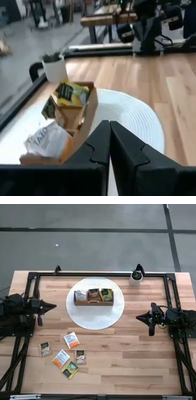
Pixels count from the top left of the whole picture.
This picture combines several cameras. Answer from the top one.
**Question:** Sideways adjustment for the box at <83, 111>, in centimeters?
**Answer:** left by 3.8

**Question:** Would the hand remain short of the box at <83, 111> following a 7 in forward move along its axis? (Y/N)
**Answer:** Y.

